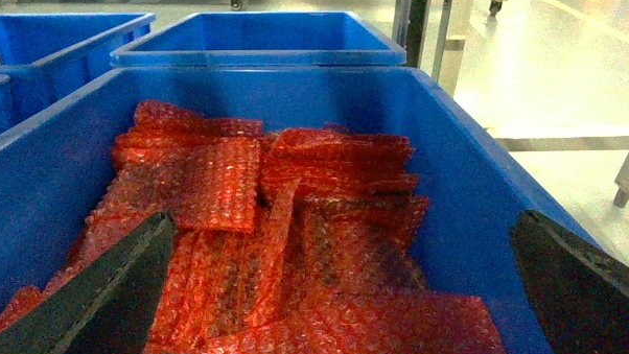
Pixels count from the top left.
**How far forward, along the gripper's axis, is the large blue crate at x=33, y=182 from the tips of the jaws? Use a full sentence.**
The forward offset of the large blue crate at x=33, y=182 from the gripper's fingertips along the approach axis is 0.161 meters.

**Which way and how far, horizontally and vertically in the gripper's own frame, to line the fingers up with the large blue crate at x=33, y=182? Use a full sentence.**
In the gripper's frame, pointing the fingers straight at the large blue crate at x=33, y=182 calls for a shift of 0.207 meters left and 0.115 meters down.

